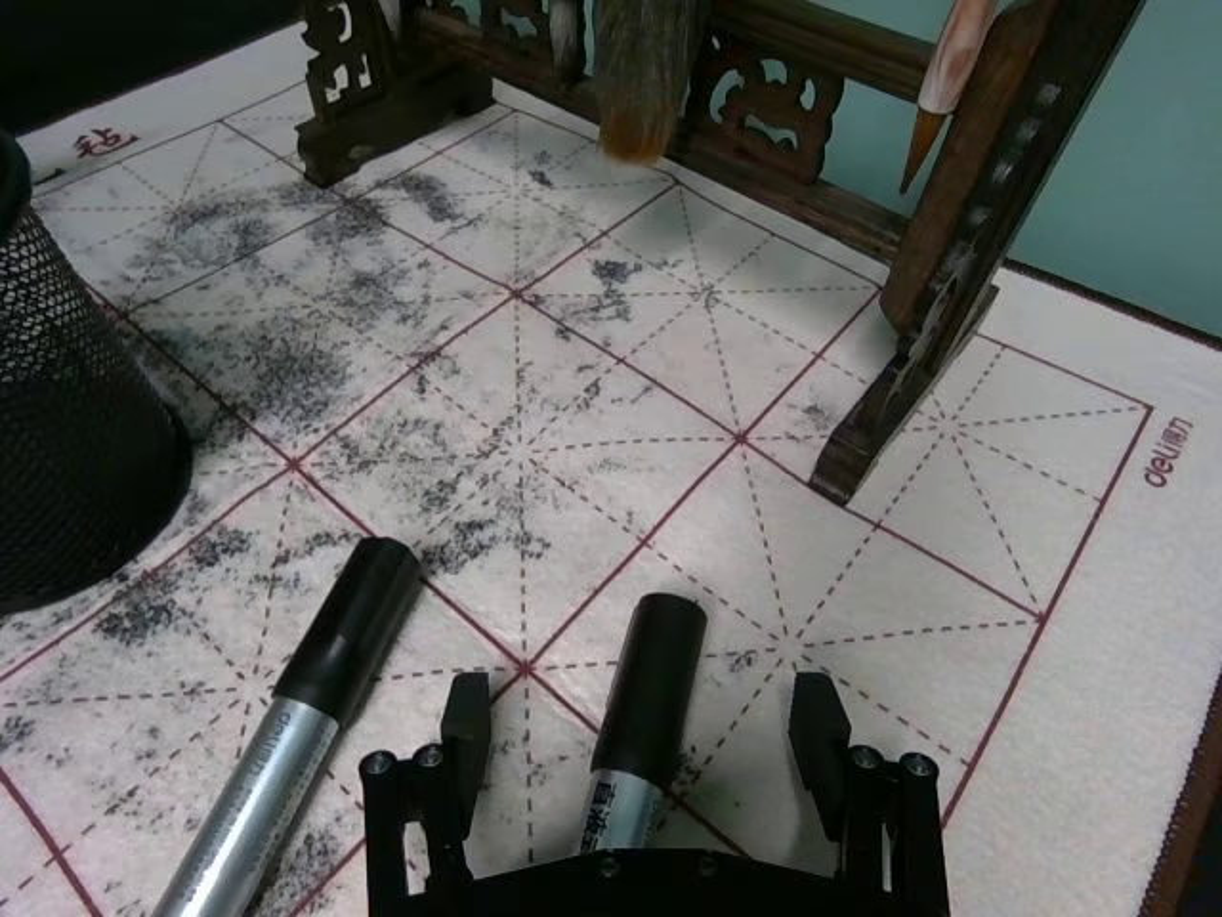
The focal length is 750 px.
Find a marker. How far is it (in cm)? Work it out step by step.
Pixel: (325, 682)
Endpoints: (262, 720), (325, 756)
Span in the image = √((325 − 262)² + (756 − 720)²) = 73 px
Actual span ≈ 1.7 cm
Distance from the camera = focal length × actual span / span in the image = 750 × 1.7 / 73 = 17.5 cm
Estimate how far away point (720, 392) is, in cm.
25.6
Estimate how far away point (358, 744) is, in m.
0.186
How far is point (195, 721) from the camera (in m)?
0.189
